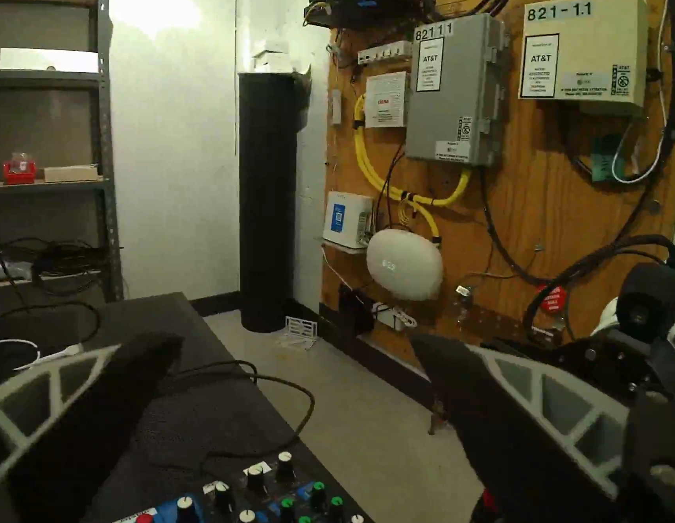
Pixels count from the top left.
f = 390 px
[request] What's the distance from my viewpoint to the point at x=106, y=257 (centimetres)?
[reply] It's 139.1 cm away.
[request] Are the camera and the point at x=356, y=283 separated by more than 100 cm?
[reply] yes
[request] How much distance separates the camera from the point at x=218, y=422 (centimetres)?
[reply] The point at x=218, y=422 sits about 35.3 cm away.
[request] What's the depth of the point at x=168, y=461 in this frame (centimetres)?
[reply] The depth is 29.9 cm.
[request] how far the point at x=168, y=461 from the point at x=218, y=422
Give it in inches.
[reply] It's about 2.4 in.
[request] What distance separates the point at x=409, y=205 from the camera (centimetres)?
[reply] About 131.7 cm.
